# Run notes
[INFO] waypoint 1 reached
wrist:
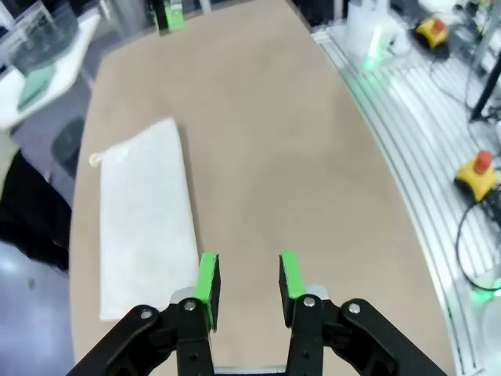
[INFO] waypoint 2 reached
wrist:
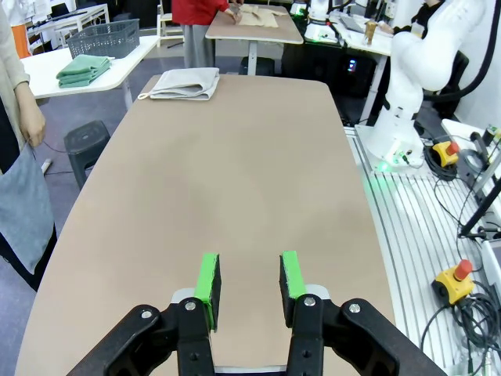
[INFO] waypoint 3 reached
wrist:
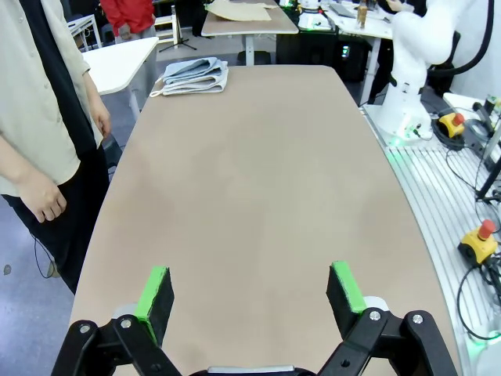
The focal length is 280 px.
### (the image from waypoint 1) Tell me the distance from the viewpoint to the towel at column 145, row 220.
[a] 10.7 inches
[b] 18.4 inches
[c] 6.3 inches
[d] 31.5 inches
[b]

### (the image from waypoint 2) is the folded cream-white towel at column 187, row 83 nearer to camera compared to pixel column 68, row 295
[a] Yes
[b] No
[b]

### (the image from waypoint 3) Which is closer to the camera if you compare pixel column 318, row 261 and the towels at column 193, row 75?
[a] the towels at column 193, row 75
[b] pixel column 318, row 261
[b]

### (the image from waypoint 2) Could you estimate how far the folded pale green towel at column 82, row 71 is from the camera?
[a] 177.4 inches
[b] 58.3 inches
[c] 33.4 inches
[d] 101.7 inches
[c]

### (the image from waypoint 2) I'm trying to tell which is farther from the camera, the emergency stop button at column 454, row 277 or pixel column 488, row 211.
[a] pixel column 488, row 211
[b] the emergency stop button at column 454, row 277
[a]

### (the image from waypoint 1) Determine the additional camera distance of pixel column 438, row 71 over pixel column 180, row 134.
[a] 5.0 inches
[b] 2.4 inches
[a]

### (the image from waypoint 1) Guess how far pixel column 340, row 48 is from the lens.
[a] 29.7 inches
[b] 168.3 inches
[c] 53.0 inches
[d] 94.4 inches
[a]

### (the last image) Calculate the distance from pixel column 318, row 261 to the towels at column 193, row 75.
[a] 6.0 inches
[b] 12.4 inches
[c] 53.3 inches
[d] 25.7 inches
[d]

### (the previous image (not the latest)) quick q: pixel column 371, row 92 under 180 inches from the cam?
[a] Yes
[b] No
[a]

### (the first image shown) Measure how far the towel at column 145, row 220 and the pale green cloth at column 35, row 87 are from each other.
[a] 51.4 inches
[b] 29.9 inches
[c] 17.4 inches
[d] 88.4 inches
[b]

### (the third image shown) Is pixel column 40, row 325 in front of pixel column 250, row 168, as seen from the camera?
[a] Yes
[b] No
[b]

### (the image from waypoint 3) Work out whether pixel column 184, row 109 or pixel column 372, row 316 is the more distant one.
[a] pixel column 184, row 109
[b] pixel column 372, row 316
[a]

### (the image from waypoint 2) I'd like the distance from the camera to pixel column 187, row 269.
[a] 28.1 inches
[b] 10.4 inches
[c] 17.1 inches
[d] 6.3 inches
[c]

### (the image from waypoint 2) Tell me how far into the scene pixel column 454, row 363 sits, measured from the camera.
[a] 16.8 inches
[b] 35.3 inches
[a]

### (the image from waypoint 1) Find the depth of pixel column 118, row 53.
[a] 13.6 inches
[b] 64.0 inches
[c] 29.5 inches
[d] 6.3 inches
[c]

